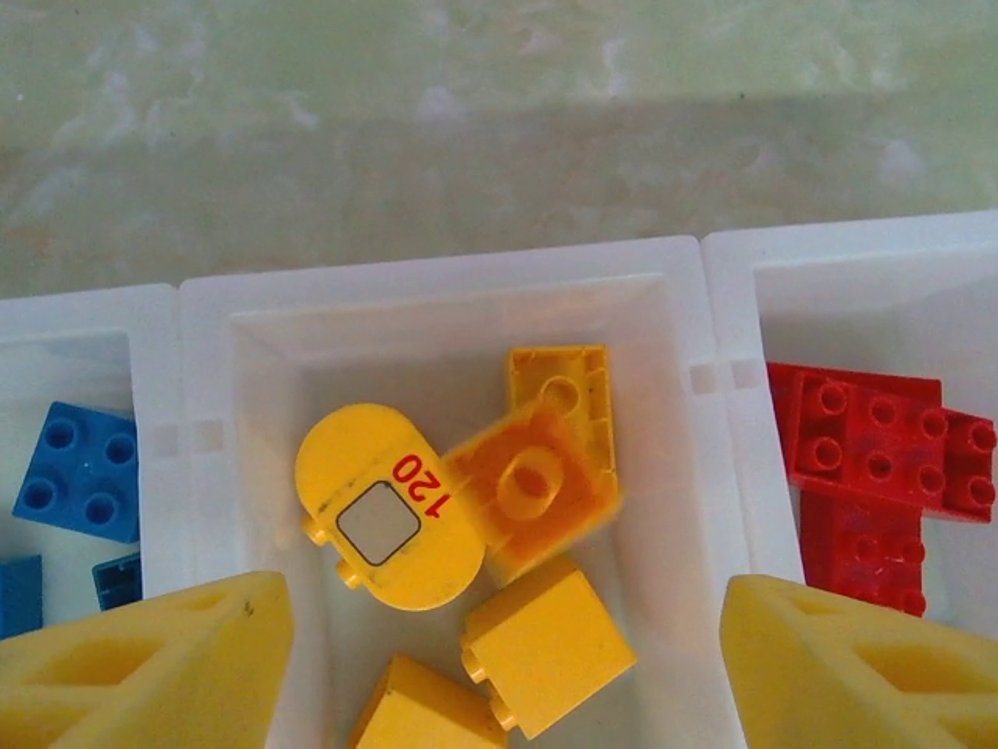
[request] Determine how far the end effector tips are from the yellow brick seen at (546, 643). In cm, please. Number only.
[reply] 9.3
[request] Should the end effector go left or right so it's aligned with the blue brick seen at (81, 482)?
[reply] left
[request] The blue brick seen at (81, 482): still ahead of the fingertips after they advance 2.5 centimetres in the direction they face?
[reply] Yes
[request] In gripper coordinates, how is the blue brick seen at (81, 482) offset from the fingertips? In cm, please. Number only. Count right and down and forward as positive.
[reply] [-11.4, 3.2, 5.7]
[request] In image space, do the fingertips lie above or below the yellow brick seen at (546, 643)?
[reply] Above
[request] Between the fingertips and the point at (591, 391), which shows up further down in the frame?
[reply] The fingertips
